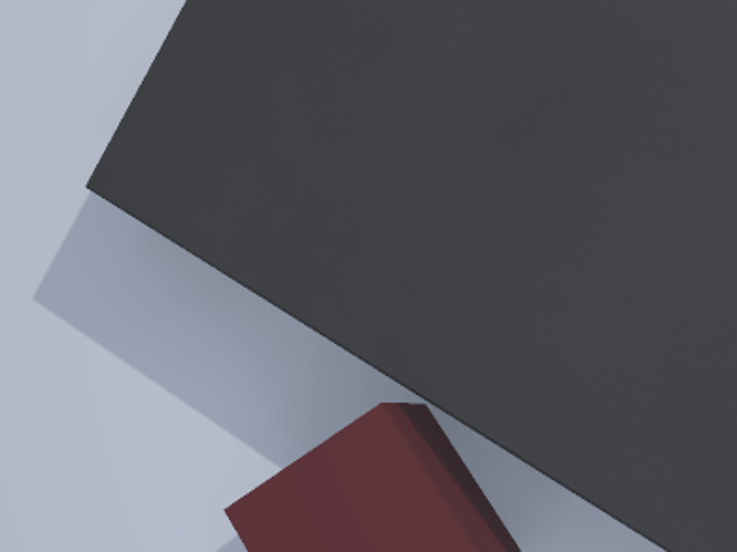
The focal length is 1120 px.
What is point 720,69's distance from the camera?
0.809ft

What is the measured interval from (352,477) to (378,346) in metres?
0.031

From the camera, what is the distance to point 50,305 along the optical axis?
32.5 centimetres

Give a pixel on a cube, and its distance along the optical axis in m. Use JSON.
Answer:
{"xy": [373, 535], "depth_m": 0.246}

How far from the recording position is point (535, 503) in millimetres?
282

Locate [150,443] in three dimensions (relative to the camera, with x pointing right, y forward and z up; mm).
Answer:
(-62, 312, -47)

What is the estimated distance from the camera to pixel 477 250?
25.6cm

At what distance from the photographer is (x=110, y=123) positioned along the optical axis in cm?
32.6

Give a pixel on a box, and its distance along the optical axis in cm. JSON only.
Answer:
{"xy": [571, 210], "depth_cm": 25.1}

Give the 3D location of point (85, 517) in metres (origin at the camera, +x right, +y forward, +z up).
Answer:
(-0.081, 0.315, -0.069)

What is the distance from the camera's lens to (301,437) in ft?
0.985

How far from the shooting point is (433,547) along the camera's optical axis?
242 mm

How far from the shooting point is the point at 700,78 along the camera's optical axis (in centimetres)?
24.7
